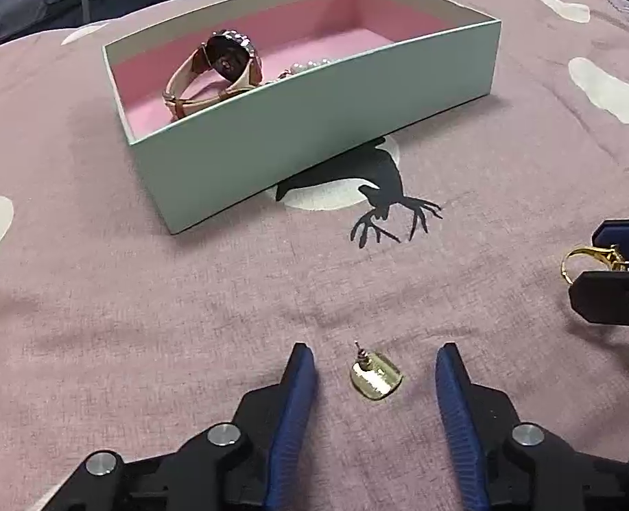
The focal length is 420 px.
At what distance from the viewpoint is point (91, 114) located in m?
0.243

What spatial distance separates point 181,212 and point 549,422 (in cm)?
15.4

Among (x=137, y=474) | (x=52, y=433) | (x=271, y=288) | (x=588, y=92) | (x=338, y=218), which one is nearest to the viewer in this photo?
(x=137, y=474)

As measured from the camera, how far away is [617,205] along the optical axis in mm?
153

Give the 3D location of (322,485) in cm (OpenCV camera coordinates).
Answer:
(0.0, 6.0, 9.9)

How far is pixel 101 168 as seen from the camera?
203 mm

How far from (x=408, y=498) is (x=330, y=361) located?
0.158ft

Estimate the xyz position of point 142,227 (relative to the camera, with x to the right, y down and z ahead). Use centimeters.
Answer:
(-7.6, -1.2, 17.4)

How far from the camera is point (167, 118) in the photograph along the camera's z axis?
239mm

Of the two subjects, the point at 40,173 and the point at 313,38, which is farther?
the point at 313,38

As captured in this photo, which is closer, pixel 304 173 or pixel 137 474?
pixel 137 474

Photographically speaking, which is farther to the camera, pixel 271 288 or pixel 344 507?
pixel 271 288

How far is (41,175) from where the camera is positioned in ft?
0.656

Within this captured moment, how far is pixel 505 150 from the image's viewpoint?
0.617 feet

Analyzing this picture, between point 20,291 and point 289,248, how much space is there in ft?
0.385

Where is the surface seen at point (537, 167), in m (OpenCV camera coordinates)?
(0.104, -0.042, 0.176)

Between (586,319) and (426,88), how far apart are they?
139 mm

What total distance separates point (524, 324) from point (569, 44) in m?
0.273

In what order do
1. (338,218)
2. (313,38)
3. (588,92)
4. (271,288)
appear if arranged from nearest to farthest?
(271,288) → (338,218) → (588,92) → (313,38)

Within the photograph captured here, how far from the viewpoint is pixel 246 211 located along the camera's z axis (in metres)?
0.178

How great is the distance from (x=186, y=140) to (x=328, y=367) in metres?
0.096

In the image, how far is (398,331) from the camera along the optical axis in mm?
131

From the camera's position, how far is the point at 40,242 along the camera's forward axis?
16.5cm
